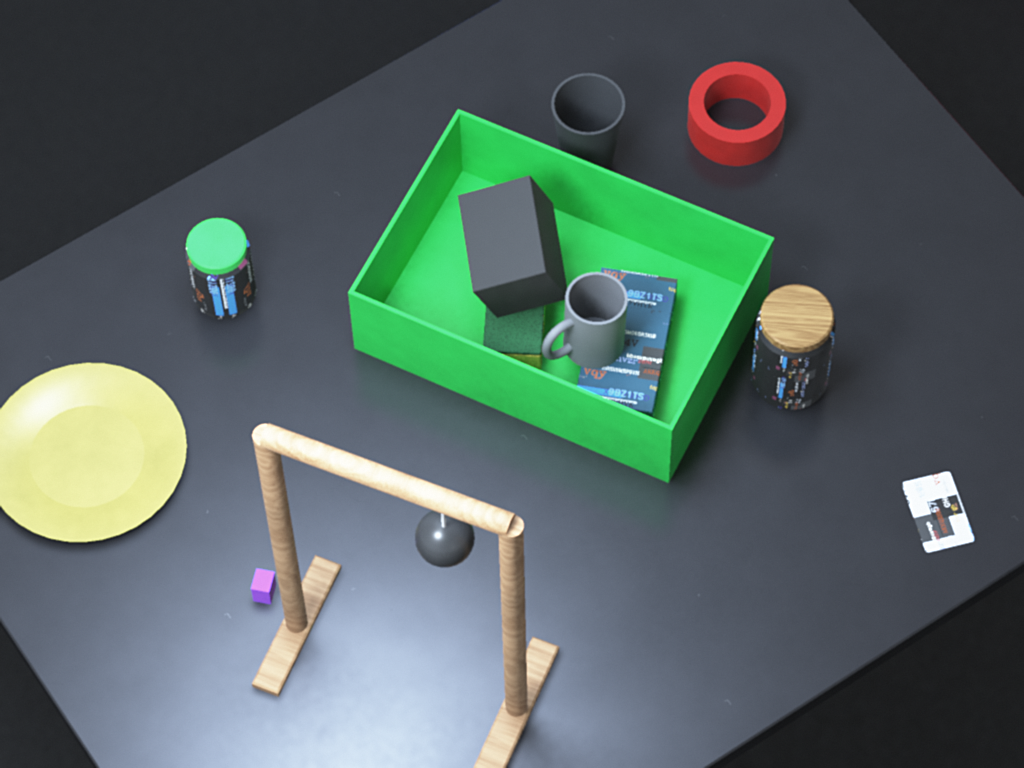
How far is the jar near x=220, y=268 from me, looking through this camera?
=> 3.53 m
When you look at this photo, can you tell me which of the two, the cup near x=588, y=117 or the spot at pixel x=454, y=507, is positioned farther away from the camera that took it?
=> the cup near x=588, y=117
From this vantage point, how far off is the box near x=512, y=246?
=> 3.50 m
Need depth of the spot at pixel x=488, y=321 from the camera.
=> 3.57 m
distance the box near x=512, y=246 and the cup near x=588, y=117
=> 0.27 m
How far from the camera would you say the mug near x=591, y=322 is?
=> 3.46 m
